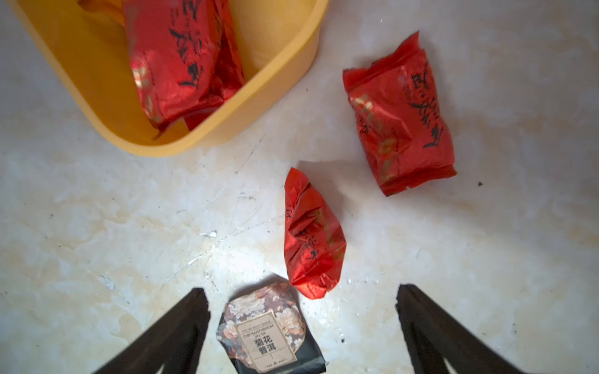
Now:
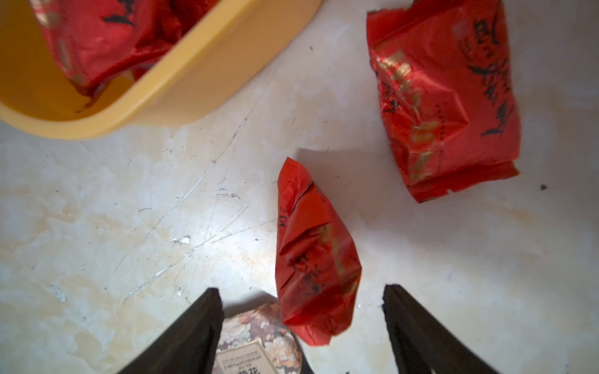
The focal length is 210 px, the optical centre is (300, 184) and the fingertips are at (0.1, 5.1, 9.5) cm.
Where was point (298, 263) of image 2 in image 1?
[300, 235]
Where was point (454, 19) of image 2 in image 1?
[399, 74]
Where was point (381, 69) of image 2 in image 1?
[354, 105]
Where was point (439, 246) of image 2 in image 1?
[407, 231]
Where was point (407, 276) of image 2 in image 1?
[385, 256]
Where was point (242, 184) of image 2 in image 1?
[257, 189]
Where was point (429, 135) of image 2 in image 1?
[389, 148]
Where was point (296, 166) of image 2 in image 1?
[298, 173]
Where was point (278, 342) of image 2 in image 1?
[286, 313]
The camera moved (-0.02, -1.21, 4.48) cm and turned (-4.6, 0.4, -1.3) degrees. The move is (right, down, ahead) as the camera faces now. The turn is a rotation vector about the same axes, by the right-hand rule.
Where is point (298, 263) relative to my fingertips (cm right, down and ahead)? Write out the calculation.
Same point in image 1: (300, 235)
Lens distortion: small
Corrected for the turn = (300, 235) rotated by (4.6, -0.4, 1.3) degrees = (298, 217)
Shift in y = 217 - 263 = -46 px
Pixels from centre = 217 - 184 = 33 px
Depth = (focal length × move down - pixels from centre × move ahead) / shift = (210 × (-1.21) - 33 × 4.48) / (-46) = (-254.1 - 147.84) / (-46) = -401.94 / (-46) = 8.7 cm
Right of the camera ≈ -0.1 cm
Down from the camera ≈ 3.1 cm
Offset = (right, down, depth) - fingertips = (-0.1, 3.1, 8.7) - (0.1, 5.1, 9.5) = (-0.2, -2.0, -0.8) cm
Between the fingers? no
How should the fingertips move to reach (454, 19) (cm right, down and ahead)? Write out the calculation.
Same point in image 1: (399, 74)
Lens distortion: small
Corrected for the turn = (399, 74) rotated by (4.6, -0.4, 1.3) degrees = (405, 54)
Shift in x = 405 - 454 = -49 px
Pixels from centre = 405 - 300 = 105 px
Depth = (focal length × move right - pixels from centre × move ahead) / shift = (210 × (-0.02) - 105 × 4.48) / (-49) = (-4.2 - 470.4) / (-49) = -474.6 / (-49) = 9.7 cm
Right of the camera ≈ 7.1 cm
Down from the camera ≈ -7.1 cm
Offset = (right, down, depth) - fingertips = (7.1, -7.1, 9.7) - (0.1, 5.1, 9.5) = (7.0, -12.2, 0.2) cm
Between the fingers? no
